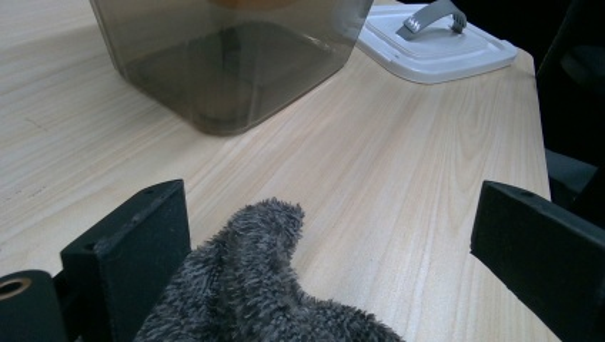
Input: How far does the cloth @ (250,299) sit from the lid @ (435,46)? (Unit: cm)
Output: 38.5 cm
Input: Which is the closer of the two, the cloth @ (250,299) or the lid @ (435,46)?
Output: the cloth
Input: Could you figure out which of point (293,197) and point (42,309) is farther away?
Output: point (293,197)
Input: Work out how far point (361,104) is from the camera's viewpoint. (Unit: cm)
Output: 28.1 cm
